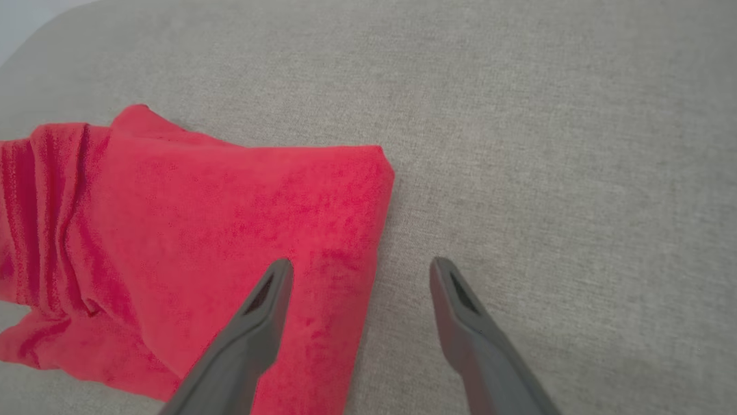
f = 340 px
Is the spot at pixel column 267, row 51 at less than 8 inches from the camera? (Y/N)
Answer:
N
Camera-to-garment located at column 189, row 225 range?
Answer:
6.1 inches
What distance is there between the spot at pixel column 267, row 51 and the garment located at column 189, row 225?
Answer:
7.6 inches
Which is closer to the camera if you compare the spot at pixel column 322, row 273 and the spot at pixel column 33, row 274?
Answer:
the spot at pixel column 322, row 273
